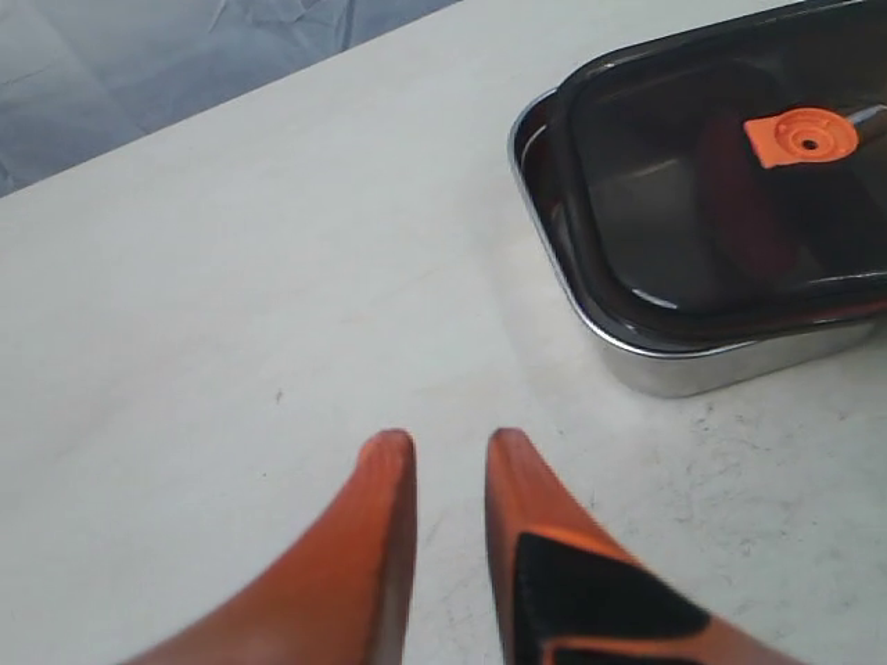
Let me know whether the red sausage exceeds 0.0098 m in width.
yes
what depth is the red sausage at
0.252 m
